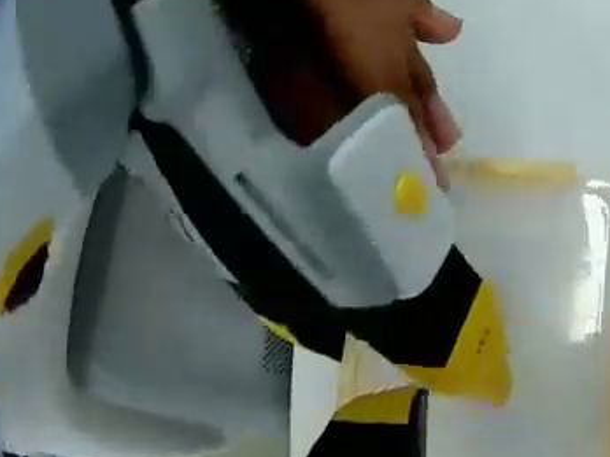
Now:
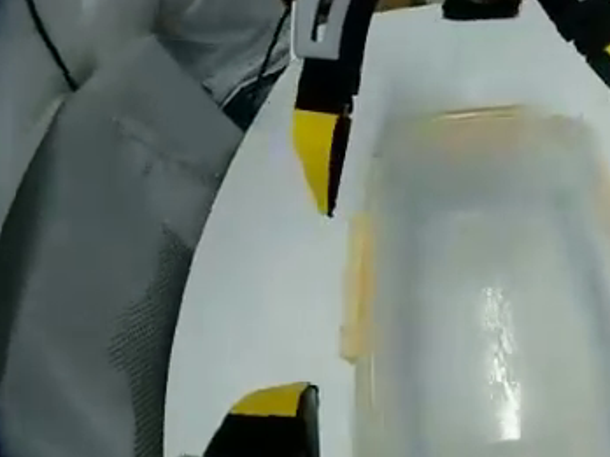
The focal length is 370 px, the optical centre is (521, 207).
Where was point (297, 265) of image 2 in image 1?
[458, 87]
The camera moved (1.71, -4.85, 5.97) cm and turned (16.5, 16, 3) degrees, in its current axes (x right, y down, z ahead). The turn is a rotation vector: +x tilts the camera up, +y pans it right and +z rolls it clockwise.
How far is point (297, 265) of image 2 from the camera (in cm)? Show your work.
In image 1: (458, 87)
Lens distortion: too large to triangulate
Depth by eye ≈ 20.8 cm
